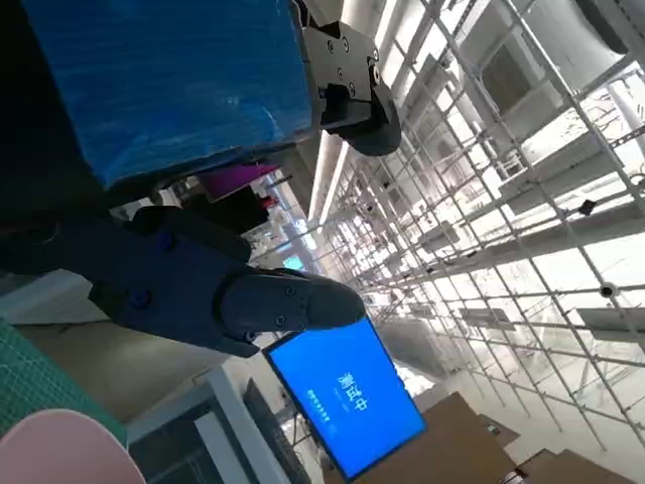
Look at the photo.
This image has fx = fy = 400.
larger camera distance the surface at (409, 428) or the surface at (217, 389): The surface at (409, 428)
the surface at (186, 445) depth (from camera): 1.05 m
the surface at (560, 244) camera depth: 3.03 m
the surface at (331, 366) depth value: 1.14 m
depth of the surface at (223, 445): 1.00 m
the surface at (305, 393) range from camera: 1.11 m
